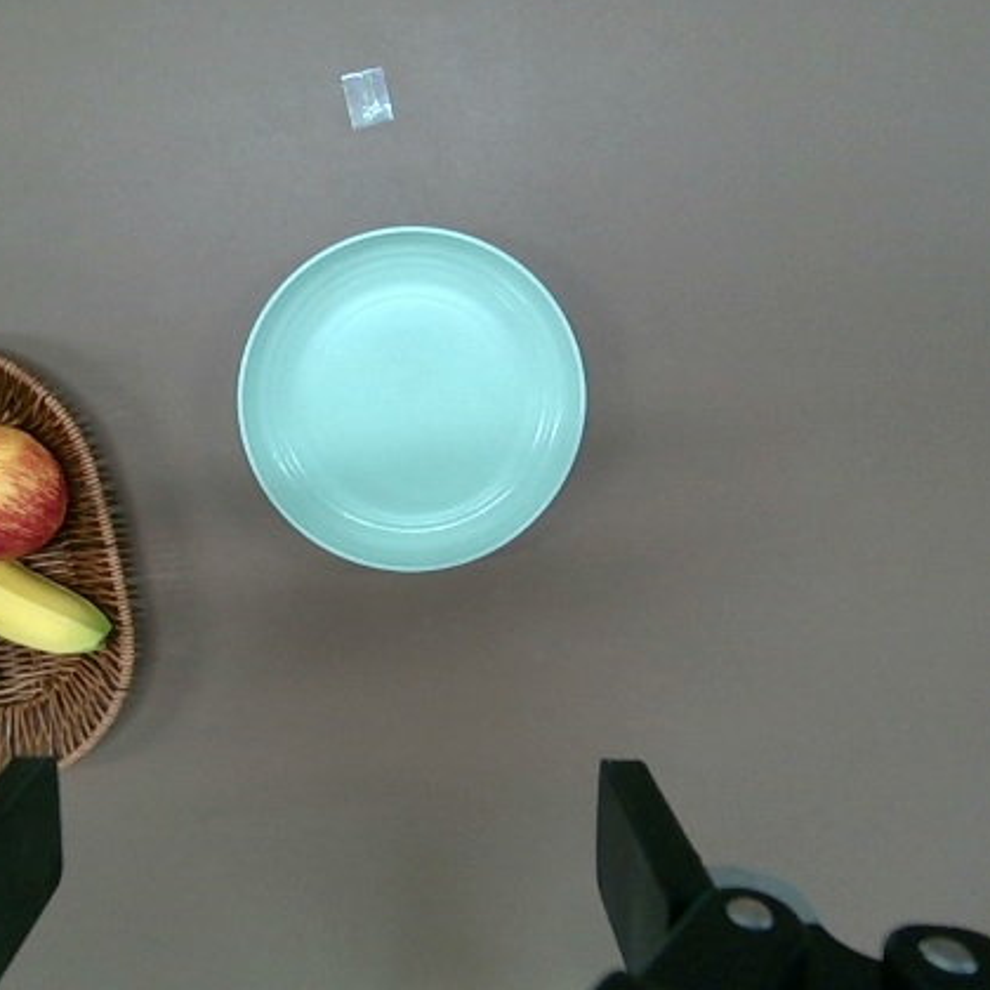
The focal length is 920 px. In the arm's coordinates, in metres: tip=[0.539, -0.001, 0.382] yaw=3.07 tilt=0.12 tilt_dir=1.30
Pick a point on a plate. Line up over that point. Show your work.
Plate: at (416, 394)
Spot straight below the gripper: (387, 407)
Gap right in the picture: about 0.017 m
Gap up in the picture: about 0.007 m
Picture right, in the arm's axes = (cos(yaw), sin(yaw)) = (cos(3.07), sin(3.07)) = (-0.997, 0.072)
Picture up, in the arm's axes = (-sin(yaw), cos(yaw)) = (-0.072, -0.997)
Move = gap right * picture right + gap up * picture up = 0.017 * (-0.997, 0.072) + 0.007 * (-0.072, -0.997) = (-0.017, -0.006) m
Target = tip + move = (0.539, -0.001) + (-0.017, -0.006) = (0.522, -0.007) m
Length of the move = sqrt((-0.017)^2 + (-0.006)^2) = 0.018 m
Lined up before the move (within 0.02 m)? 0.018 < 0.02, so yes
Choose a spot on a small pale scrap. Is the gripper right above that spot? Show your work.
Small pale scrap: at (366, 97)
Spot straight below the gripper: (387, 407)
Gap right in the picture: about -0.009 m
Gap up in the picture: about 0.174 m
Picture right, in the arm's axes = (cos(yaw), sin(yaw)) = (cos(3.07), sin(3.07)) = (-0.997, 0.072)
Picture up, in the arm's axes = (-sin(yaw), cos(yaw)) = (-0.072, -0.997)
Move = gap right * picture right + gap up * picture up = -0.009 * (-0.997, 0.072) + 0.174 * (-0.072, -0.997) = (-0.004, -0.174) m
Target = tip + move = (0.539, -0.001) + (-0.004, -0.174) = (0.535, -0.175) m
Length of the move = sqrt((-0.004)^2 + (-0.174)^2) = 0.174 m
Lined up (within 0.02 m)? 0.174 >= 0.02, so no
